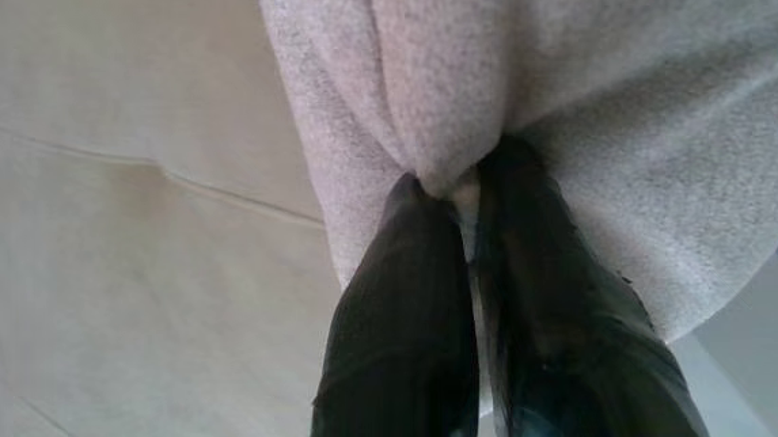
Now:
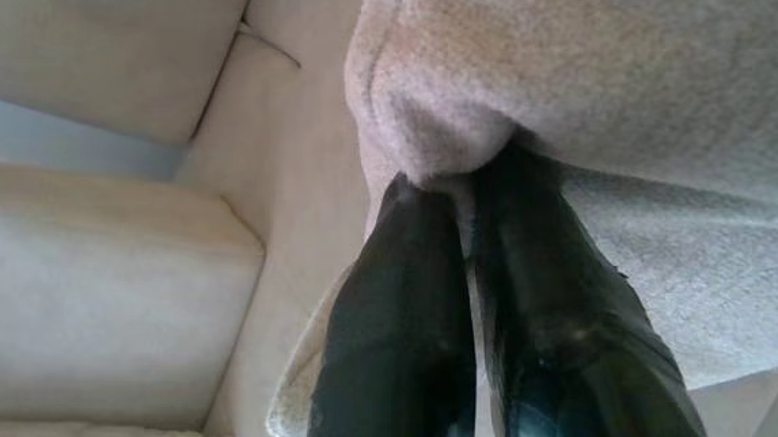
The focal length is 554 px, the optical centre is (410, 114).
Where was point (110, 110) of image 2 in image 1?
out of view
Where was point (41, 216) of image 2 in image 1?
out of view
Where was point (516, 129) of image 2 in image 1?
moved
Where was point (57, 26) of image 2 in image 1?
out of view
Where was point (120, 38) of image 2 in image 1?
out of view
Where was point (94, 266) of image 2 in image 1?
out of view
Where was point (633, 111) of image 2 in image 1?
moved
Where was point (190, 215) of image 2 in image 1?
out of view
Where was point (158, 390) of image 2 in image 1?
out of view
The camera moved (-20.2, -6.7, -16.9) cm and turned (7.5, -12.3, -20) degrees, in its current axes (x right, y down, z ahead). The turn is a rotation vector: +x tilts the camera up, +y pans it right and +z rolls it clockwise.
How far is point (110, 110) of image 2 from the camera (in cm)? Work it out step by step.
In image 1: out of view, so can't triangulate
Estimated depth ≈ 102.2 cm
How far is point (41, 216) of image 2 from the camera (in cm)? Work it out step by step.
In image 1: out of view, so can't triangulate
Estimated depth ≈ 79.6 cm
